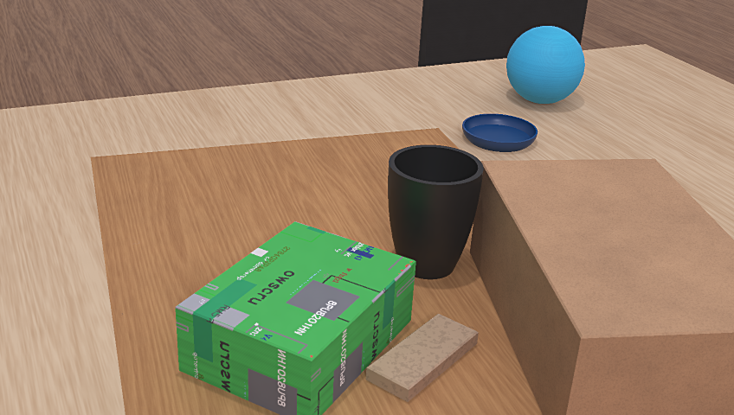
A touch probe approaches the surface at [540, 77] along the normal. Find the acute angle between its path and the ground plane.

around 1 degree

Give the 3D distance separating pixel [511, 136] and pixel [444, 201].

around 24.3 centimetres

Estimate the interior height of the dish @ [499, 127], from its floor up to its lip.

around 0.8 centimetres

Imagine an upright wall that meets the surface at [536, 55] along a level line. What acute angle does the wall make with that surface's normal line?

around 62 degrees

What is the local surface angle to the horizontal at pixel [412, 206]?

around 87 degrees

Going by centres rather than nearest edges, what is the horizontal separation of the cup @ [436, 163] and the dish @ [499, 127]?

around 20.8 centimetres

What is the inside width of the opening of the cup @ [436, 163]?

around 4.7 centimetres

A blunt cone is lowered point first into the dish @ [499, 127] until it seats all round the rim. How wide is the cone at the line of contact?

around 5.6 centimetres

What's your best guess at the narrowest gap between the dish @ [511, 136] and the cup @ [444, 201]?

around 15.5 centimetres

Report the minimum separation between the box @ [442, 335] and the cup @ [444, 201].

around 4.3 centimetres

